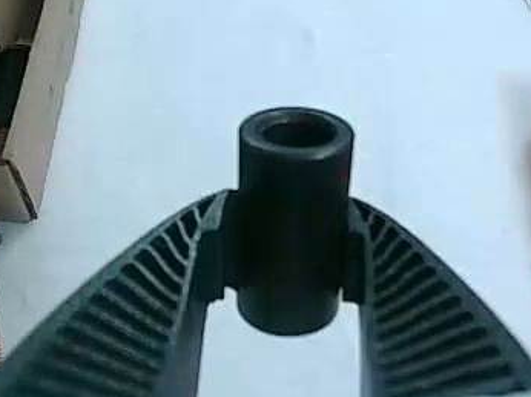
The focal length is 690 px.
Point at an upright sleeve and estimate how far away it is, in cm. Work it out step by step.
Location: (292, 215)
Endpoints: (239, 221), (348, 223)
Span in the image = √((348 - 239)² + (223 - 221)²) = 109 px
Real span ≈ 2.0 cm
Distance = focal length · real span / span in the image = 690 · 2.0 / 109 = 12.7 cm
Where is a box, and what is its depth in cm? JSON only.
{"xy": [62, 8], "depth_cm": 29.8}
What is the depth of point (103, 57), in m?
0.331
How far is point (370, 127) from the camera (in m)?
0.337
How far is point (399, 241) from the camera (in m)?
0.119
